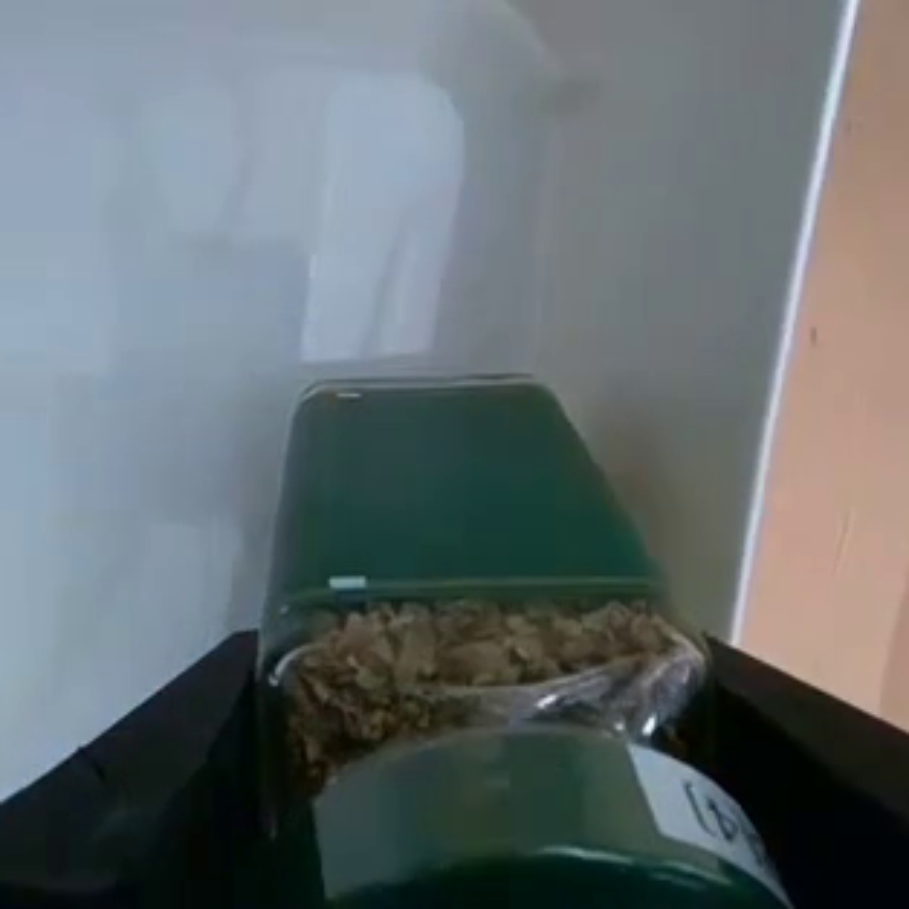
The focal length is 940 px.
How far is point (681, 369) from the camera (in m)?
0.188
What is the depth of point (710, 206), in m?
0.181
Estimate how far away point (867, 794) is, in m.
0.068
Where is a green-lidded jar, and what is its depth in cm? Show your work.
Position in the image: (534, 898)
Opposite edges: (288, 882), (777, 882)
Span in the image = 777 - 288 = 489 px
Physical span ≈ 3.5 cm
Distance = focal length · physical span / span in the image = 940 · 3.5 / 489 = 6.7 cm
